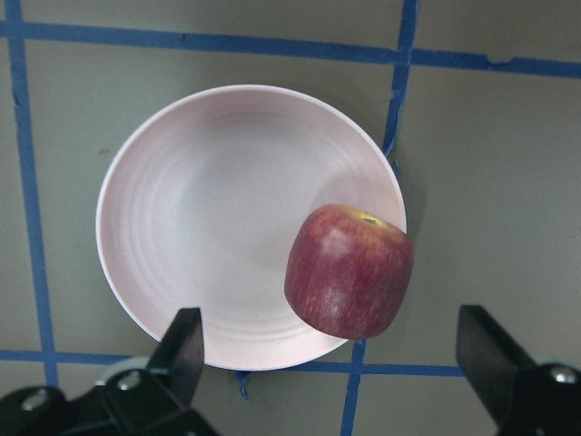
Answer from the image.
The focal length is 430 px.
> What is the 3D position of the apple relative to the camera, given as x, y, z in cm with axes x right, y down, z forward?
(2.8, 2.6, 23.1)
